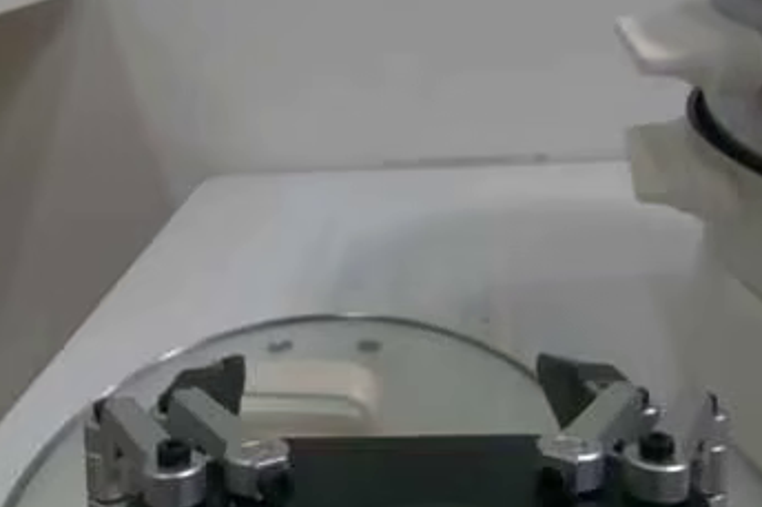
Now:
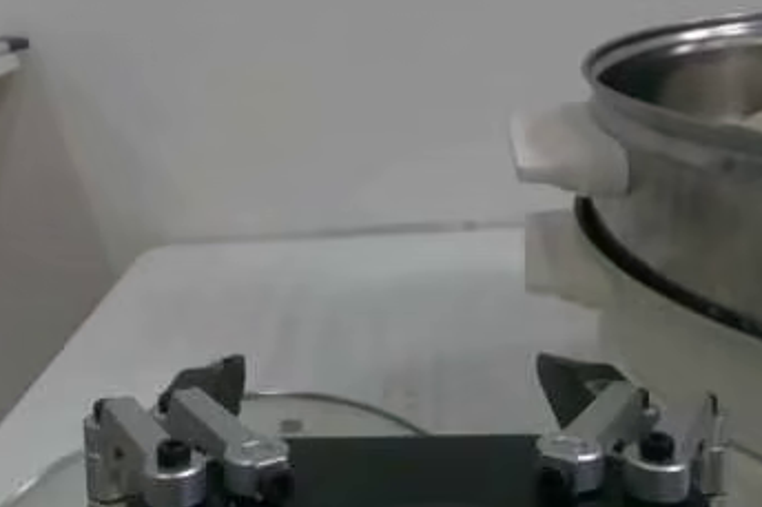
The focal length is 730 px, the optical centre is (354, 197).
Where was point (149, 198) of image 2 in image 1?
[210, 126]
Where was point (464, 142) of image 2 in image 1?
[537, 71]
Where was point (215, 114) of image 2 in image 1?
[279, 38]
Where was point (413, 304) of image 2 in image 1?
[484, 234]
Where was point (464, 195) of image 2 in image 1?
[535, 127]
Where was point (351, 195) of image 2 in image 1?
[417, 126]
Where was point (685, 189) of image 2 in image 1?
out of view
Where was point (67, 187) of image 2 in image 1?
[127, 113]
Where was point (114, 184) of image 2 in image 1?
[174, 111]
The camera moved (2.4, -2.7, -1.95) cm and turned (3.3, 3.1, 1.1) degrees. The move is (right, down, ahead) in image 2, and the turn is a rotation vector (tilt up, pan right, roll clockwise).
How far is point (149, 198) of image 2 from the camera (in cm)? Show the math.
Match in image 1: (210, 126)
Lens distortion: small
Corrected for the turn = (210, 126) rotated by (-3.3, -3.1, -1.1) degrees = (168, 171)
Parallax in y = 171 − 198 = -27 px
Pixels from centre = 171 − 197 = -26 px
Depth = (focal length × move down − pixels from centre × move ahead) / parallax = (730 × (-2.7) − (-26) × (-1.95)) / (-27) = (-1971 − 50.7) / (-27) = -2021.7 / (-27) = 74.9 cm
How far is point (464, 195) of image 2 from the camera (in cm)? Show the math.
Match in image 1: (535, 127)
Lens distortion: small
Corrected for the turn = (535, 127) rotated by (-3.3, -3.1, -1.1) degrees = (492, 167)
Parallax in x = 492 − 464 = 28 px
Pixels from centre = 492 − 354 = 138 px
Depth = (focal length × move right − pixels from centre × move ahead) / parallax = (730 × 2.4 − 138 × (-1.95)) / 28 = (1752 − (-269.1)) / 28 = 2021.1 / 28 = 72.2 cm
